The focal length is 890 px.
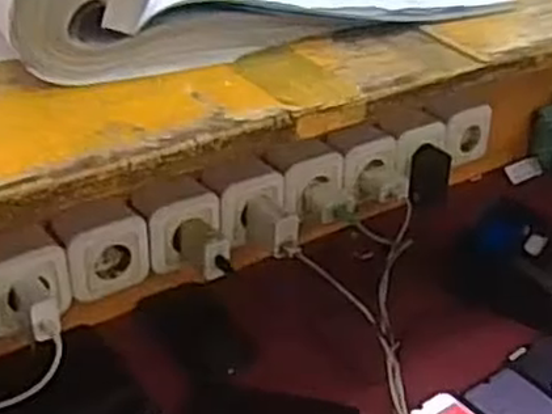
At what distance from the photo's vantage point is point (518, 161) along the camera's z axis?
49.16 inches

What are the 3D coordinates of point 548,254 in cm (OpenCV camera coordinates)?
(31.2, 5.5, 98.6)

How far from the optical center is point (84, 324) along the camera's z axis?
99.3cm

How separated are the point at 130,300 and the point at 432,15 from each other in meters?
0.562

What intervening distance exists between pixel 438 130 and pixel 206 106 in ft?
2.185

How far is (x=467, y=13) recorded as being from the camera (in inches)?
23.46

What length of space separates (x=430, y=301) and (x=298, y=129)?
55.7 centimetres

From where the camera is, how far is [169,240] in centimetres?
91.8

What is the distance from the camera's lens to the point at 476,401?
85.4 centimetres

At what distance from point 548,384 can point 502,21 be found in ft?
1.468

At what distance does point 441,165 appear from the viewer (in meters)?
1.069

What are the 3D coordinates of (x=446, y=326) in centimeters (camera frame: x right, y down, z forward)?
(18.8, 13.2, 96.0)

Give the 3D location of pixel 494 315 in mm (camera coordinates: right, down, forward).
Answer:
(245, 121, 970)

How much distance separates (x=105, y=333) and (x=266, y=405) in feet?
0.825

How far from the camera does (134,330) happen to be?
3.388 feet

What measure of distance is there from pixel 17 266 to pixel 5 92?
1.299ft

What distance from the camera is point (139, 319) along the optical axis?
1032mm

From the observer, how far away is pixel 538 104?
1.240 metres
